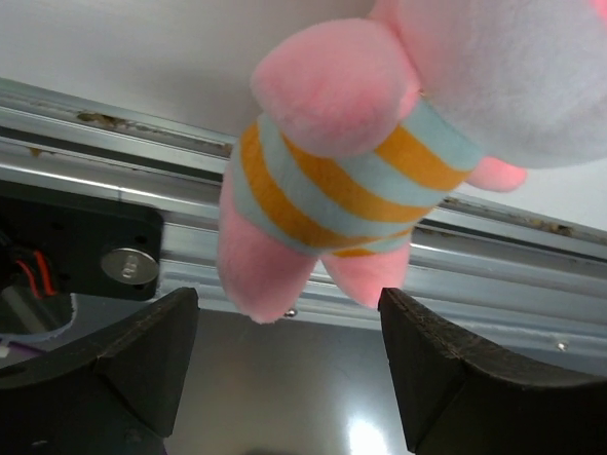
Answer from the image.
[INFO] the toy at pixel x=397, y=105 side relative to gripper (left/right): Right
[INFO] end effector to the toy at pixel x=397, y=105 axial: 8 mm
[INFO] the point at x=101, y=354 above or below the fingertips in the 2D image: Below
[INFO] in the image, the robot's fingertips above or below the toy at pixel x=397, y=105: Below
